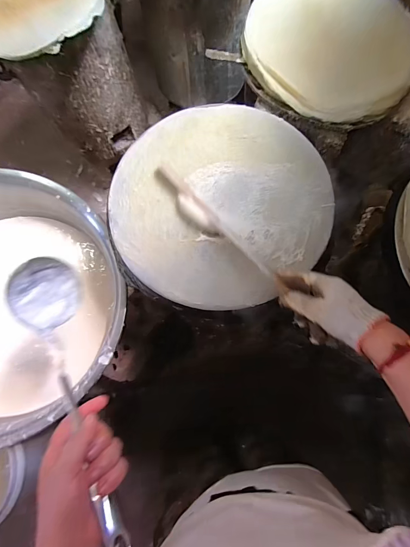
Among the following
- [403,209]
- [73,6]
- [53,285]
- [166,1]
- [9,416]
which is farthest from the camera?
[166,1]

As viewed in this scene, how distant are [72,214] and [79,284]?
0.338 m

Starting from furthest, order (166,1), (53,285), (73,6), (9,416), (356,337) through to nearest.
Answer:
(166,1) > (73,6) > (9,416) > (53,285) > (356,337)

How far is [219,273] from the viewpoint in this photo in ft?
1.588

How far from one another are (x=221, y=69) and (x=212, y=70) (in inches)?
1.43

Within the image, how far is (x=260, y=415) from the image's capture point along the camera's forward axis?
2.830ft

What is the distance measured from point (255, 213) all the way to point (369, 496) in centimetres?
128.7

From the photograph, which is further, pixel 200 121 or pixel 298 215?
pixel 200 121

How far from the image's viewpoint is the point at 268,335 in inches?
36.17

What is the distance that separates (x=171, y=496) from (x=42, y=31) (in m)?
1.148

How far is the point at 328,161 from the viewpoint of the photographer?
0.793 metres

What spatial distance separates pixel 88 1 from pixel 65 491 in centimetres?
108.2

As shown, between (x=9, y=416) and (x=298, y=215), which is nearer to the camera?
(x=298, y=215)

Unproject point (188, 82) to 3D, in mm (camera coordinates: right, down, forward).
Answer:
(-55, -690, 1175)

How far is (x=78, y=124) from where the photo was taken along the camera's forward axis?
113.5 centimetres

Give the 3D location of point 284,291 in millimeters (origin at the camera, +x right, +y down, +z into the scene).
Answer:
(113, 27, 426)

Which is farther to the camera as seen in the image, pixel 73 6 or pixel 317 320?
pixel 73 6

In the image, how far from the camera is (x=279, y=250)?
0.488 metres

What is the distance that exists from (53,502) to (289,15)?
0.910 metres

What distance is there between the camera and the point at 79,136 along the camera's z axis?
3.971 ft

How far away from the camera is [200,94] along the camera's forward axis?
47.99 inches

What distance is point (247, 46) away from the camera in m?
0.682

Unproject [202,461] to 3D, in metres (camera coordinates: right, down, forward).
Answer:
(-0.005, 0.455, 0.692)
